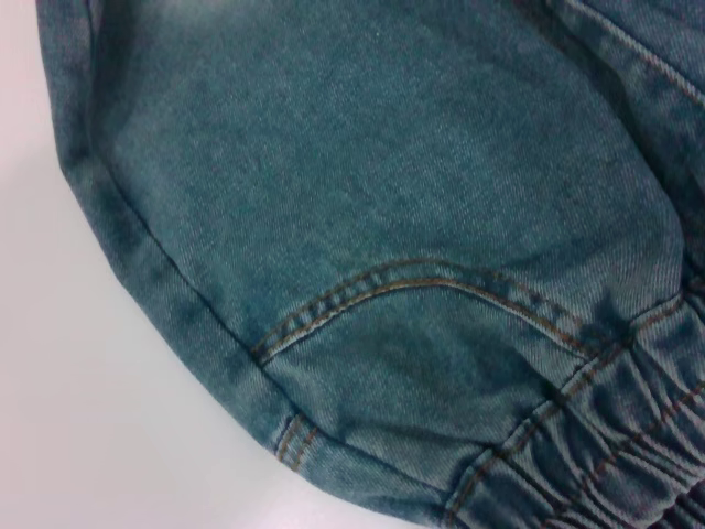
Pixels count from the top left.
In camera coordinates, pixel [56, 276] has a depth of 28.7 cm.
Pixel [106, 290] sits 28.4 cm from the camera.
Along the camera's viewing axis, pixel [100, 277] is 28.5 cm out.
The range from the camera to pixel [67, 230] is 29.0 cm.
